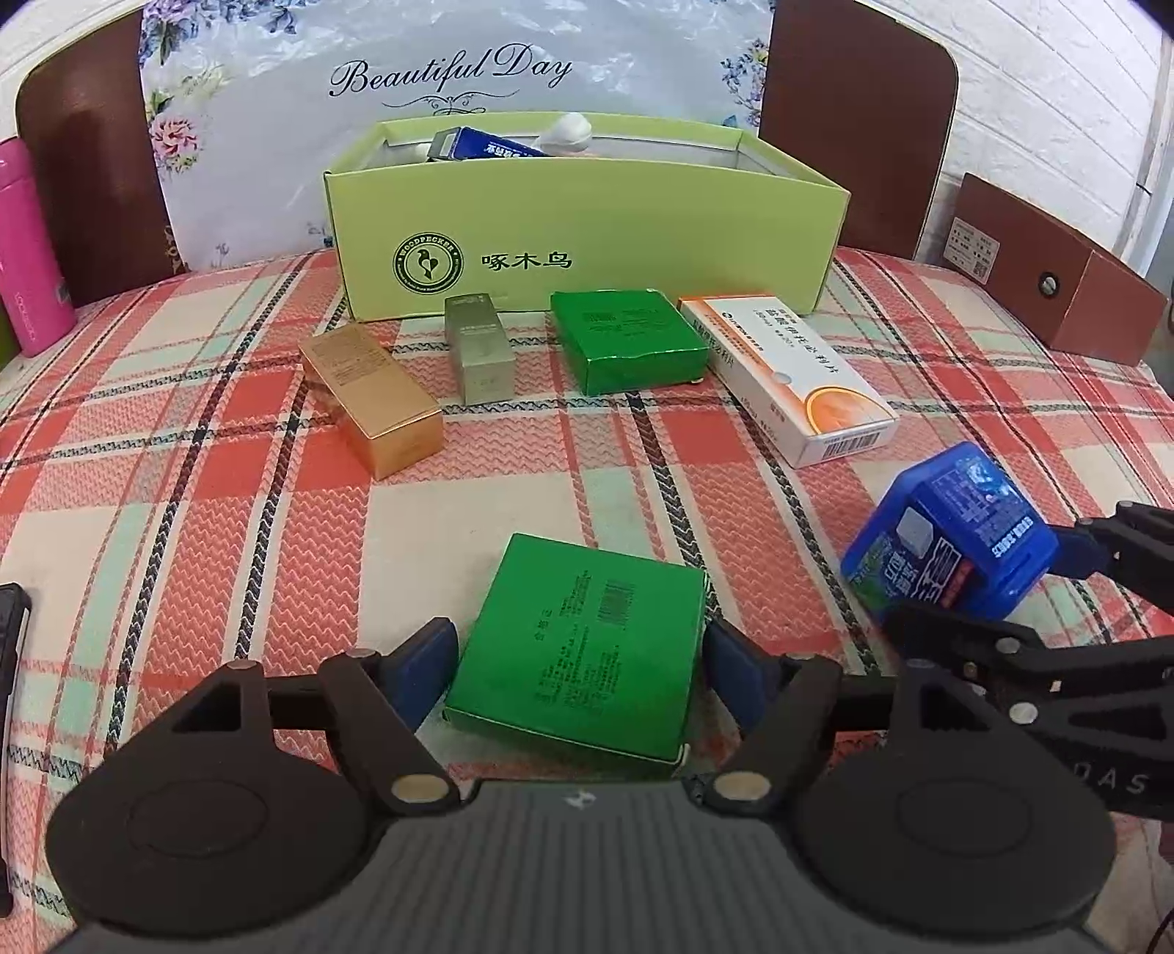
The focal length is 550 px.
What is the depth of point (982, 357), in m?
0.32
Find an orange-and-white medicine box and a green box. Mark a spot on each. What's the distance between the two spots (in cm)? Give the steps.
Orange-and-white medicine box: pixel (800, 392), depth ≈ 22.5 cm
Green box: pixel (580, 654), depth ≈ 13.3 cm
Offset across the image ≈ 13.0 cm
Depth offset = 22.5 − 13.3 = 9.2 cm
Total distance = √(offset across the image² + depth offset²) = √(13.0² + 9.2²) = 15.9 cm
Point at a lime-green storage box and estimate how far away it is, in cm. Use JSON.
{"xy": [679, 207], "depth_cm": 24.5}
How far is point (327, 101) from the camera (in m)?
0.28
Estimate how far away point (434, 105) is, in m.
0.31
